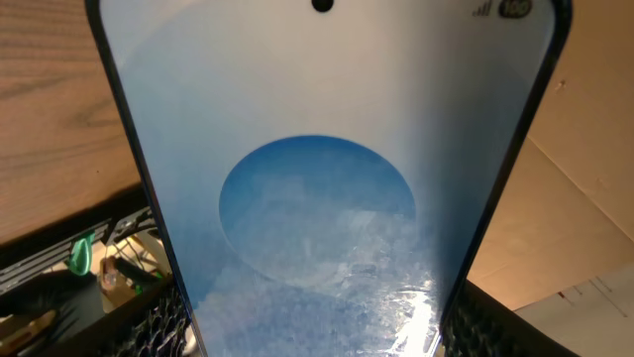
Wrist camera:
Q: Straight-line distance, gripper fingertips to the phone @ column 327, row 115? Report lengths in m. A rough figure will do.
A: 0.06 m
